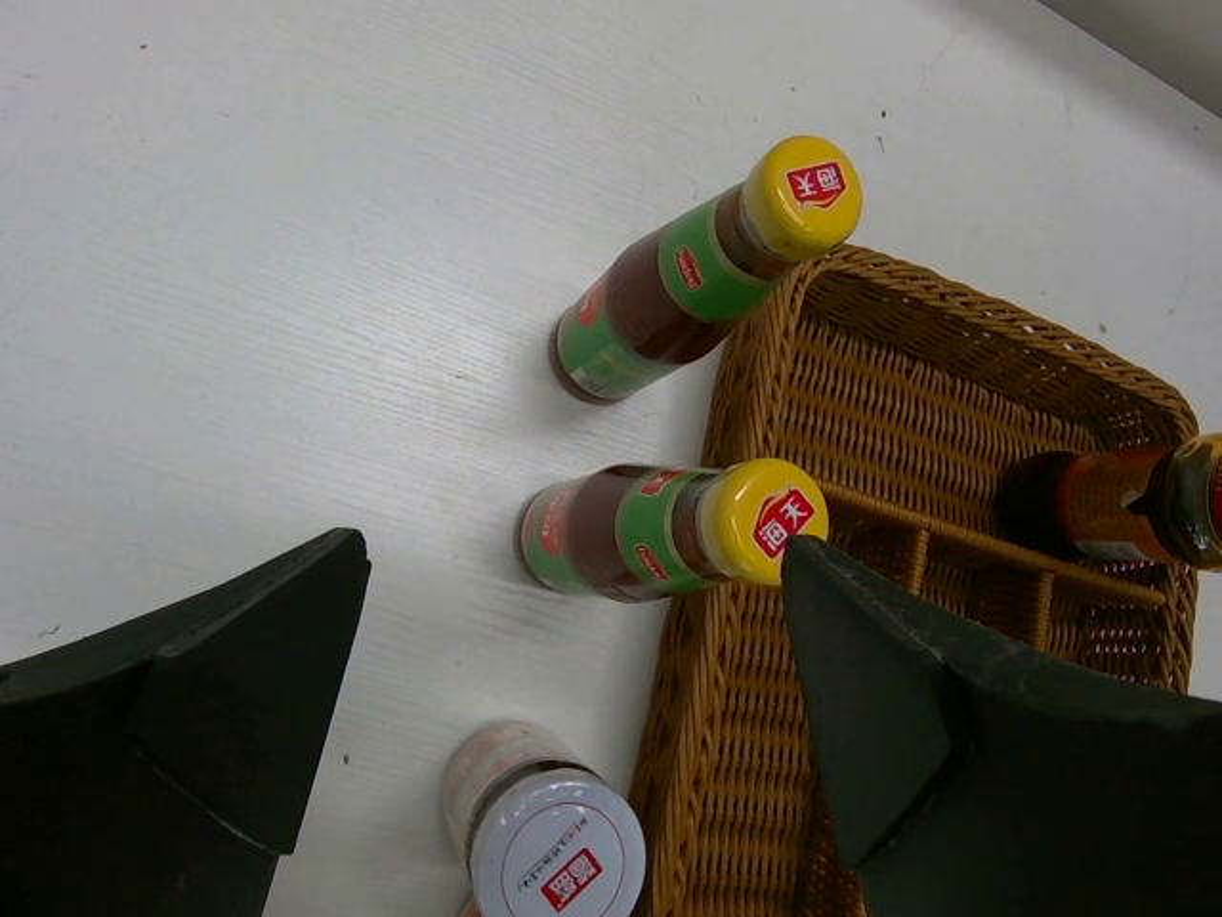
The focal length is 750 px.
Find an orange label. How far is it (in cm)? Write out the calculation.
Location: (1100, 486)
Edge pixels: (1111, 453), (1117, 558)
Span in pixels = sqrt((1117 - 1111)^2 + (558 - 453)^2) = 105 px
Actual span: about 5.5 cm
Distance from the camera = focal length * actual span / span in pixels = 750 * 5.5 / 105 = 39.3 cm
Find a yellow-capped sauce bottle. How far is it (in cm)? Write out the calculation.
Location: (701, 272)
Edge pixels: (672, 223), (738, 319)
Span in pixels = sqrt((738 - 672)^2 + (319 - 223)^2) = 116 px
Actual span: about 3.9 cm
Distance from the camera = focal length * actual span / span in pixels = 750 * 3.9 / 116 = 25.2 cm
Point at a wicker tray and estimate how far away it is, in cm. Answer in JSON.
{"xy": [884, 377], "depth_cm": 43.4}
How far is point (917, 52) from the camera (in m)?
0.481
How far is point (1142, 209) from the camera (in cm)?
53.5
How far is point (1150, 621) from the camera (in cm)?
42.0
